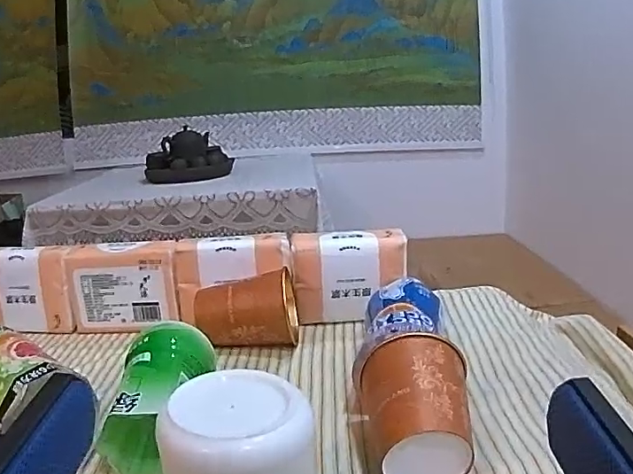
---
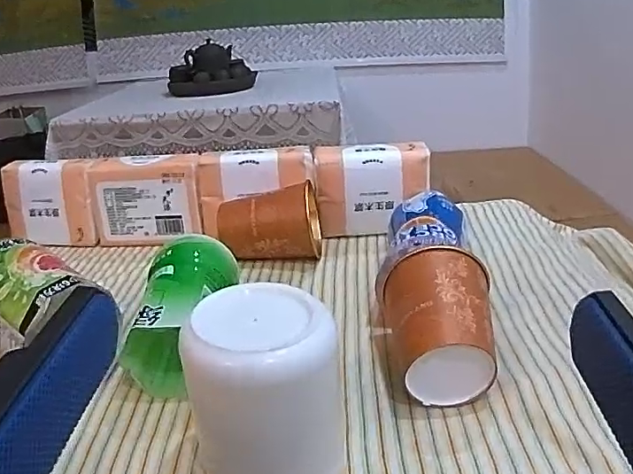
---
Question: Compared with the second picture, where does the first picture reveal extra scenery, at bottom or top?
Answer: Top.

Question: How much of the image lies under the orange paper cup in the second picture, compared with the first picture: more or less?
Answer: More.

